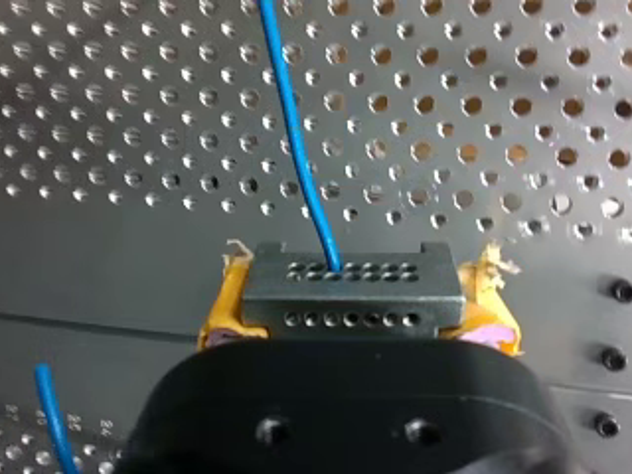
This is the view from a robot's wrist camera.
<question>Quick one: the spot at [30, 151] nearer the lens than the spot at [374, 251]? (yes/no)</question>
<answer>no</answer>
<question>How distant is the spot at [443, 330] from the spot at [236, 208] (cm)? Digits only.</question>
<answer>18.6</answer>
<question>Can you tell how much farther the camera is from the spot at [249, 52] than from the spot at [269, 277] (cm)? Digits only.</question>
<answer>15.4</answer>
